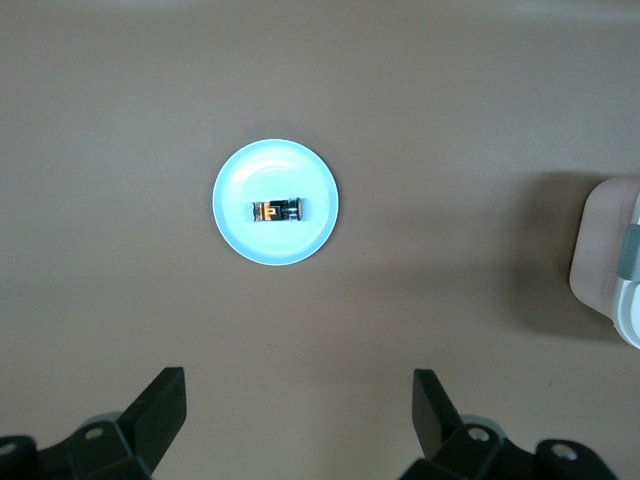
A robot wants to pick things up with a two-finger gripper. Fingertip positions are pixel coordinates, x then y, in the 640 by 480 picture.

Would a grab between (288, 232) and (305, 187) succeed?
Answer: Yes

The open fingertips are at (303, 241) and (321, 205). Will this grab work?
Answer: No

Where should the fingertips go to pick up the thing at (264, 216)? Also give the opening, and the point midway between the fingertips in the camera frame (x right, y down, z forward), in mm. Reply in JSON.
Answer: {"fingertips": [[277, 192], [280, 225]], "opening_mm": 49, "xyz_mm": [-66, -52, 580]}

